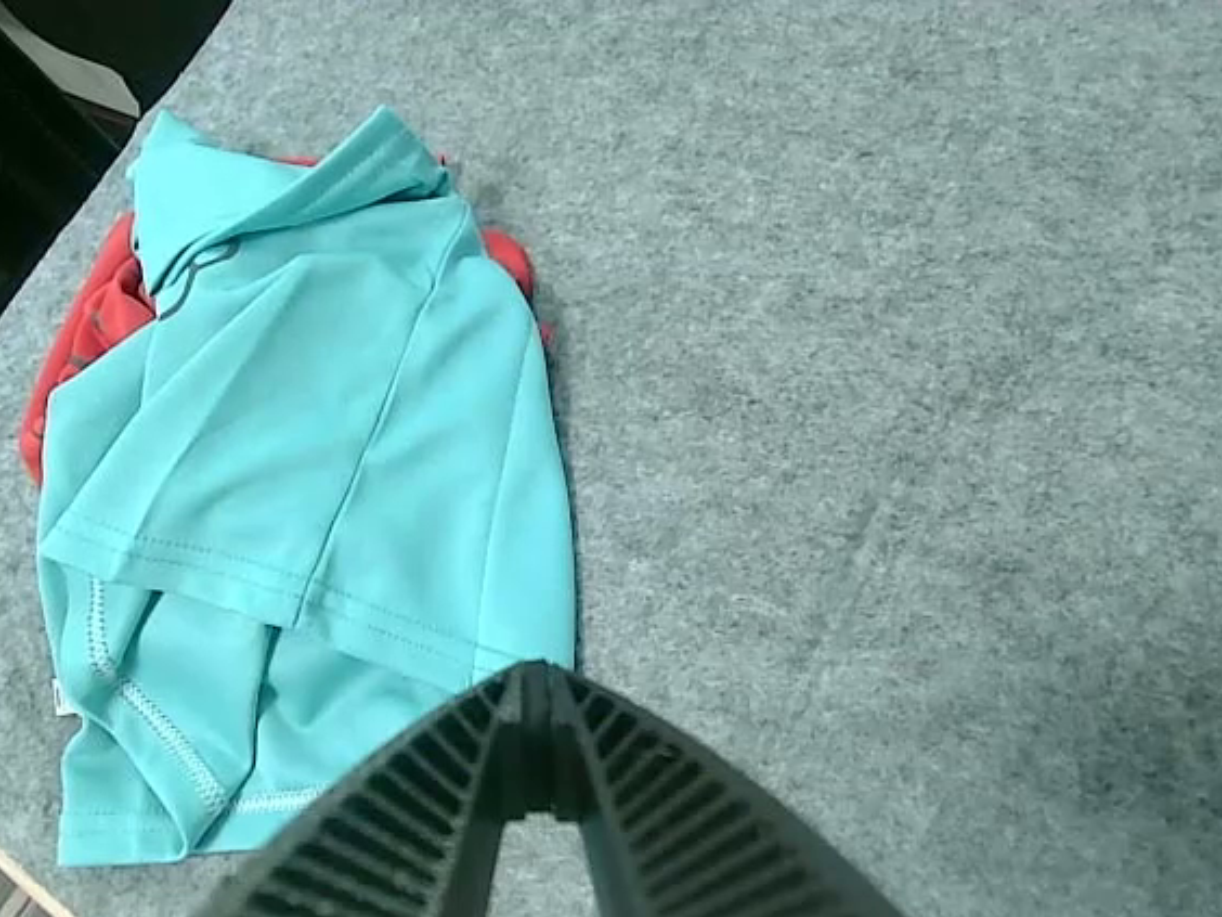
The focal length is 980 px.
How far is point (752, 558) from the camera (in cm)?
31.1
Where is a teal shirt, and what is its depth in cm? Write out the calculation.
Position in the image: (310, 434)
Opposite edges: (38, 499), (560, 452)
Size in pixels = √((560 - 38)² + (499 - 452)²) = 524 px
Real size ≈ 17.2 cm
Distance from the camera = focal length · real size / size in pixels = 980 · 17.2 / 524 = 32.2 cm
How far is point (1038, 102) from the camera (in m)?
0.339
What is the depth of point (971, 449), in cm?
30.5
